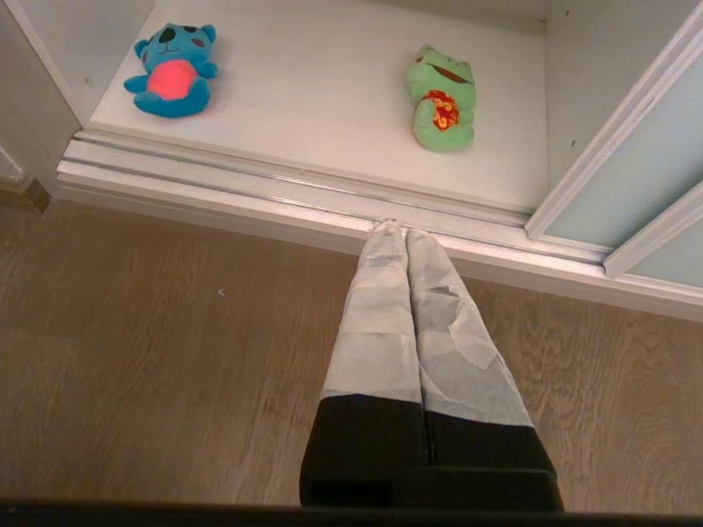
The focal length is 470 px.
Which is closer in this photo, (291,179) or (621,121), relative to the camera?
(621,121)

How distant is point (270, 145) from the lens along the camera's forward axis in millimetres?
781

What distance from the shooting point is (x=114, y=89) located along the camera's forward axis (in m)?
0.803

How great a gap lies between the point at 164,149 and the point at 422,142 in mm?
422

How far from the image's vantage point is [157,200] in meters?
0.760

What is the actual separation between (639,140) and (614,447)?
45.8cm

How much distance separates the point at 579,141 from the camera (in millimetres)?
689

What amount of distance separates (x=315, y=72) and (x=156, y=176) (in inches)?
13.29

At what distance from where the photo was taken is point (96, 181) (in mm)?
746

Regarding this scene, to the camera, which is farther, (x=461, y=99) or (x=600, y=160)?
(x=461, y=99)

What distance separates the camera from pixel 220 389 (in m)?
0.689

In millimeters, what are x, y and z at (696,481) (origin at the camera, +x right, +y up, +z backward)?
(519, -327, -692)

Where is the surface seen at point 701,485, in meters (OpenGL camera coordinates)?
(0.525, -0.333, -0.689)

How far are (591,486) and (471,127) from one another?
57.3 cm

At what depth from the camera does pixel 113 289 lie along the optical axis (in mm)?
740

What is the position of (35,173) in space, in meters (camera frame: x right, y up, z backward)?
(-0.493, 0.140, -0.740)

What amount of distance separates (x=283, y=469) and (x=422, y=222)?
0.419m

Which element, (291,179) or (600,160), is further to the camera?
(291,179)

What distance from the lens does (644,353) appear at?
0.773m

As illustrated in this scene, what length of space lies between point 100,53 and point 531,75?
0.766 m

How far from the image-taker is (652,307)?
0.793m
